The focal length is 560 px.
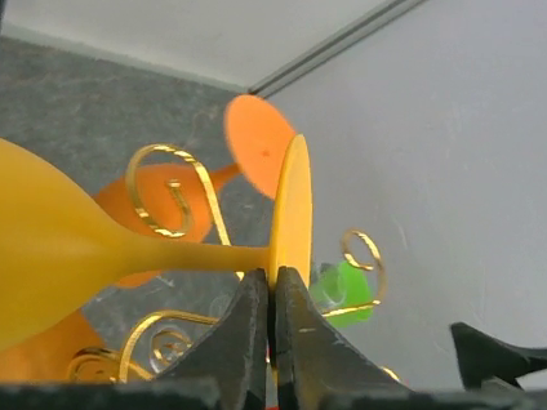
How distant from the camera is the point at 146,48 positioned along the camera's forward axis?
0.844 metres

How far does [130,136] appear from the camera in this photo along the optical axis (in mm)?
767

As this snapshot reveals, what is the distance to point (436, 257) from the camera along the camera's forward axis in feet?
3.026

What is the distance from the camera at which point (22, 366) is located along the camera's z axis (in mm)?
510

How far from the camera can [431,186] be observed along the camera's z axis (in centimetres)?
92.7

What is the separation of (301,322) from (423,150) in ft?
2.877

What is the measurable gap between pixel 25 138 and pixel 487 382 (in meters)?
0.551

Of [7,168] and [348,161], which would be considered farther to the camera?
[348,161]

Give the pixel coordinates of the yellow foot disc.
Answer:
(290,209)

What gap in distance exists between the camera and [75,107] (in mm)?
707

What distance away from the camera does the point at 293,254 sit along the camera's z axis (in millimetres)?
158

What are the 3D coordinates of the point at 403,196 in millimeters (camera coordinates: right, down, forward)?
(223, -14, 954)

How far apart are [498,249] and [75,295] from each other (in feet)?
2.667

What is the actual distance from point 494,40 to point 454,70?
0.243 ft

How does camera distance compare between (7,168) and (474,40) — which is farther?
(474,40)

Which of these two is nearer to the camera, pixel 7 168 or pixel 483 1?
pixel 7 168

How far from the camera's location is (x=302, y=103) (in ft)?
3.487

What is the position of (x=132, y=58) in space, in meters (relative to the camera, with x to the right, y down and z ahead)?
(-0.209, -0.217, 0.829)
